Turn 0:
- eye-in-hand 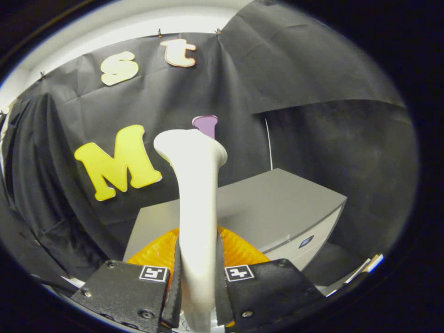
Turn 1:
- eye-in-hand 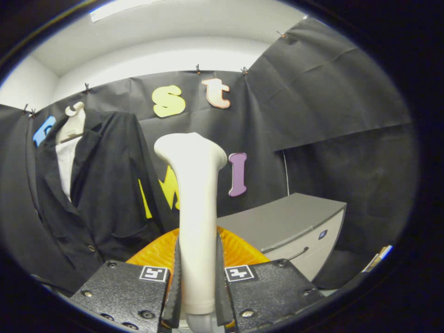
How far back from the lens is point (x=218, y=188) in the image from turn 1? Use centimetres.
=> The camera is 88.1 centimetres from point (x=218, y=188) in the image from turn 1.
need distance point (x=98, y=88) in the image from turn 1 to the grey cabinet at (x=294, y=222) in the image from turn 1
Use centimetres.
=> The distance is about 135.4 centimetres.
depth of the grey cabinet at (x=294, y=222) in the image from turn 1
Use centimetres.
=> Looks like 40.4 centimetres.
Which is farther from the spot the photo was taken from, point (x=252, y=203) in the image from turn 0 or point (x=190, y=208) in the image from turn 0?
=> point (x=252, y=203) in the image from turn 0
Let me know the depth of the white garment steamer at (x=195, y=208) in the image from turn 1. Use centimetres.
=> Maybe 11.8 centimetres.
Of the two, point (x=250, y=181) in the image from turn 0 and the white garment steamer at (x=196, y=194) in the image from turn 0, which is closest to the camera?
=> The nearer one is the white garment steamer at (x=196, y=194) in the image from turn 0.
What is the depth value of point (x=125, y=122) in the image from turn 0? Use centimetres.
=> Approximately 51.8 centimetres.
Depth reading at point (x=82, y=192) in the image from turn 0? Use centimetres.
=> Roughly 44.5 centimetres.
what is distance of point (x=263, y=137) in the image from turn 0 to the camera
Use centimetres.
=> Maybe 81.5 centimetres.
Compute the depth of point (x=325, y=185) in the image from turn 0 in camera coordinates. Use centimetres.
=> It's about 52.8 centimetres away.
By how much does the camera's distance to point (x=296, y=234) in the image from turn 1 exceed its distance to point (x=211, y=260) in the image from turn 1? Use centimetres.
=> It's 24.1 centimetres farther away.
